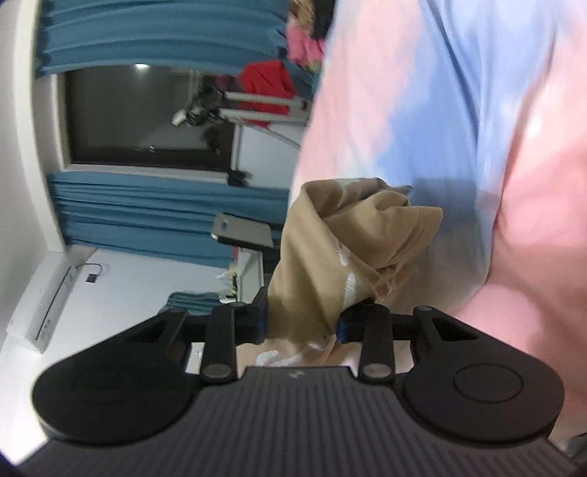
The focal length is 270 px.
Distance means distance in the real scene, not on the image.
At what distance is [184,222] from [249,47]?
1.337 meters

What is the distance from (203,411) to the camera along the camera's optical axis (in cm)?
4.7

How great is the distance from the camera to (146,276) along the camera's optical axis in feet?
6.322

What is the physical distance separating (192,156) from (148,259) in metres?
0.958

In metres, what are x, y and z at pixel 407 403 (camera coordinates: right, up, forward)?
(0.024, -0.039, 0.048)

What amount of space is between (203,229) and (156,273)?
21.72 inches

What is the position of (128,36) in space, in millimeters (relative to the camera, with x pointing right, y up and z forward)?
(-1009, 1141, 1069)

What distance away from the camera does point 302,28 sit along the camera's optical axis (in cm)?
105.2

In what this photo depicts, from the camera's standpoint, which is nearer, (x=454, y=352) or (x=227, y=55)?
(x=454, y=352)

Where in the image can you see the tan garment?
(330,250)

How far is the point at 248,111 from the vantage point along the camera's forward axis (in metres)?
1.098

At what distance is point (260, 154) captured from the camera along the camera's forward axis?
1869 millimetres

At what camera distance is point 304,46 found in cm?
110.9

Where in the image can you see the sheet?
(477, 128)

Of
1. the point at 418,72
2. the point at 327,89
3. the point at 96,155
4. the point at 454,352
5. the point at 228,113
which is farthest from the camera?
the point at 96,155

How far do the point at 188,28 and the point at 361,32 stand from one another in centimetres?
137.2

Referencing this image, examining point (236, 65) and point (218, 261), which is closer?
point (236, 65)

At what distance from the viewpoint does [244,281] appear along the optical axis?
1.558 m

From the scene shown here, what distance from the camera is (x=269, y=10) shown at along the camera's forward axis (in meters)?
1.176
